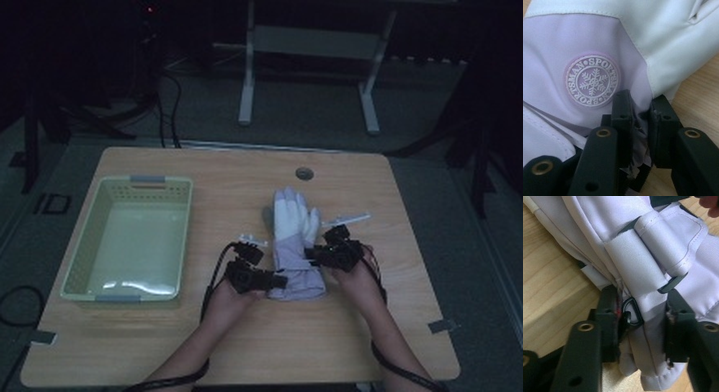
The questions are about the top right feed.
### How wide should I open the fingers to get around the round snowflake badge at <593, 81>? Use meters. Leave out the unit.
0.026

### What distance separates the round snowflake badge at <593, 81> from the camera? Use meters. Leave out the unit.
0.092

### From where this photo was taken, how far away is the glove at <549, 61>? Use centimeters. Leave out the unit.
9.0

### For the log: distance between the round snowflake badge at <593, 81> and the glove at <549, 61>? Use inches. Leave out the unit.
1.0

